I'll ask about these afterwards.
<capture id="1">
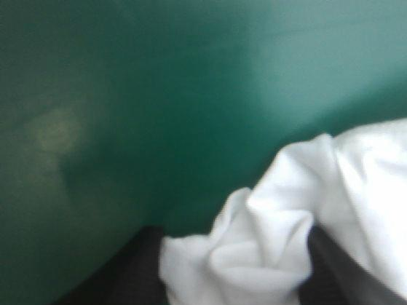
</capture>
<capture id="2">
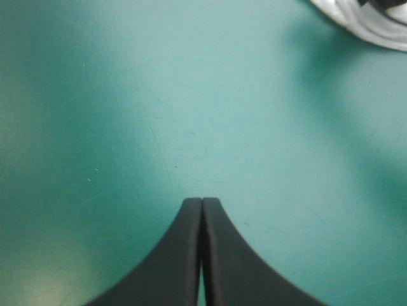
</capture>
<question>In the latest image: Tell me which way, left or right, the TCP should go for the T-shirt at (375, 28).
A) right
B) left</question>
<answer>A</answer>
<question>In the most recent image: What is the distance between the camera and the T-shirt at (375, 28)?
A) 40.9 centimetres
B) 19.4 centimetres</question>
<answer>A</answer>
